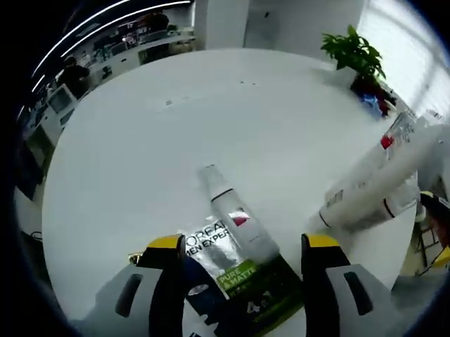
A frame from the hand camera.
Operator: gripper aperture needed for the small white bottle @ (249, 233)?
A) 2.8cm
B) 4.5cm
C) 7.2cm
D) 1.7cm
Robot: A) 2.8cm
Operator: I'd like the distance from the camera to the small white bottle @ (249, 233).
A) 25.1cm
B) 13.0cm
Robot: B) 13.0cm
